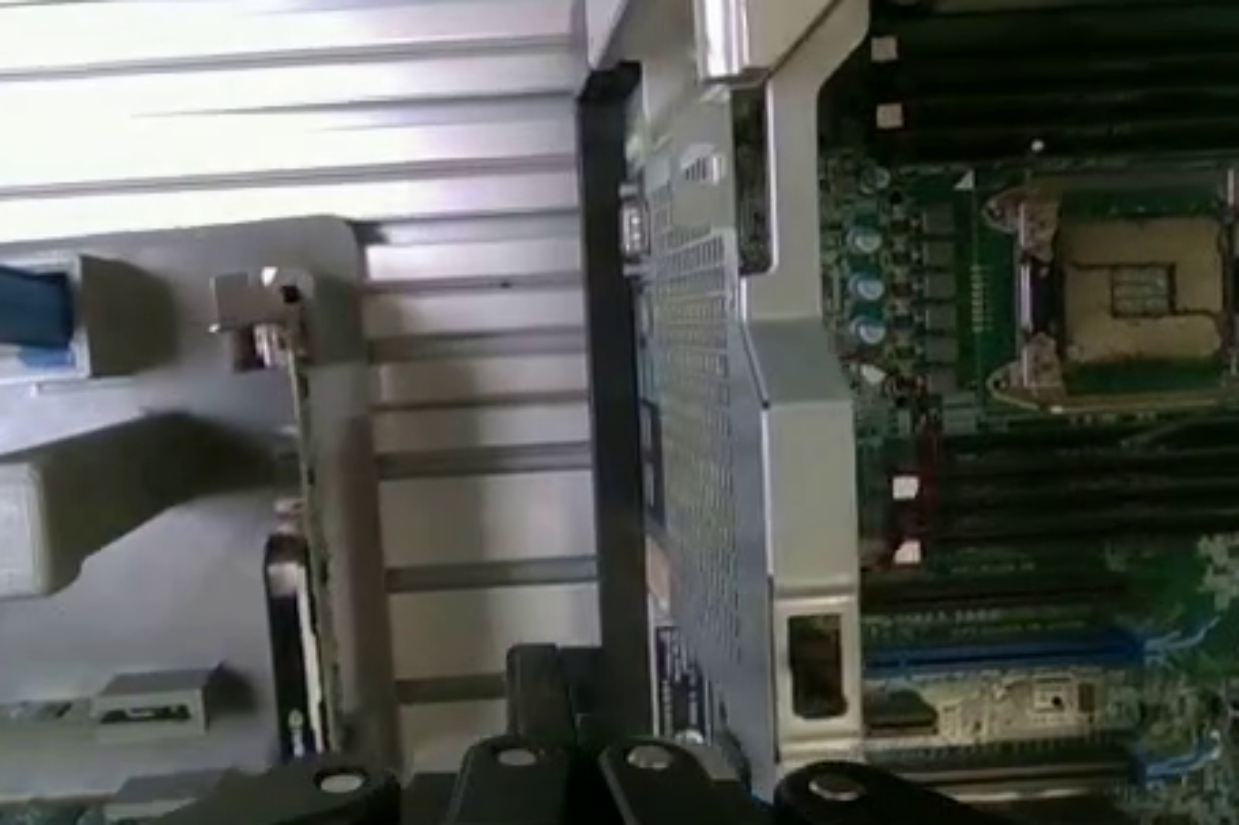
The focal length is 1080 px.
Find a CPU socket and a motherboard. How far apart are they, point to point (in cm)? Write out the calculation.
CPU socket: pixel (1142, 295), depth: about 34.7 cm
Motherboard: pixel (1087, 205), depth: about 34.6 cm
Offset in the image plane: about 3.4 cm
Depth offset = 34.7 - 34.6 = 0.1 cm
Straight-line distance = sqrt(offset in the image plane^2 + depth offset^2) = sqrt(3.4^2 + 0.1^2) = 3.4 cm
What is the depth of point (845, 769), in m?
0.11
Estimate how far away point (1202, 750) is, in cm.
35.6
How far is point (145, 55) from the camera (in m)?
0.36
